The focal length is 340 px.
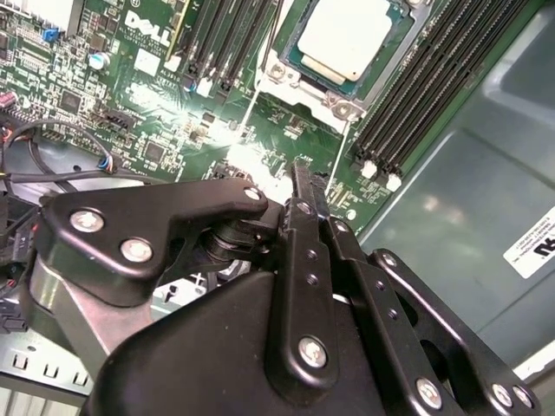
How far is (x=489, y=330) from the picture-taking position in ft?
0.464

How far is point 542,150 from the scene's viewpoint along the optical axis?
155 mm

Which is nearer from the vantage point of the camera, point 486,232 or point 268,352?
point 268,352

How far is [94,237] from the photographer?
2.63 inches

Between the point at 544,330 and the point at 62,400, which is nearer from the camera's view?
the point at 544,330

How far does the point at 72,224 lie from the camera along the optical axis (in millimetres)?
67

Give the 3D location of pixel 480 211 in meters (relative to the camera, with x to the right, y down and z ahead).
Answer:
(0.104, 0.002, 0.173)

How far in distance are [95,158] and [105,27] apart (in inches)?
3.71

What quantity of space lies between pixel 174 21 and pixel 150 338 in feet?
0.624

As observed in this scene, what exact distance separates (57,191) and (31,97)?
0.077 m

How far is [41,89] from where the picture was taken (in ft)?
0.695

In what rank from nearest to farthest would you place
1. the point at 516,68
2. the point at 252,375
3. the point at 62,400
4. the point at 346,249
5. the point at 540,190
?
1. the point at 252,375
2. the point at 346,249
3. the point at 540,190
4. the point at 516,68
5. the point at 62,400

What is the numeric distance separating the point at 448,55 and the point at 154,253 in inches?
8.21

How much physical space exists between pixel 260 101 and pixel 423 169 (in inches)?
4.67

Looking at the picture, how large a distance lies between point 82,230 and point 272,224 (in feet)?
0.201

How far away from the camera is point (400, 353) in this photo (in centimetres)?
7.4

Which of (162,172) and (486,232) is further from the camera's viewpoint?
(162,172)

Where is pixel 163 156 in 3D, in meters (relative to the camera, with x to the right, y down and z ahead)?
(-0.078, -0.034, 0.235)

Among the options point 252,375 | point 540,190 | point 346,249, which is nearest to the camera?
point 252,375

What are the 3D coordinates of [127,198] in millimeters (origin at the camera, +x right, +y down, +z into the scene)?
(-36, -2, 82)

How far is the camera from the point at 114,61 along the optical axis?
204mm

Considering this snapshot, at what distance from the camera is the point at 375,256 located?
0.403 feet

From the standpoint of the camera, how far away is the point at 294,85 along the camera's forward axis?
20.5 centimetres
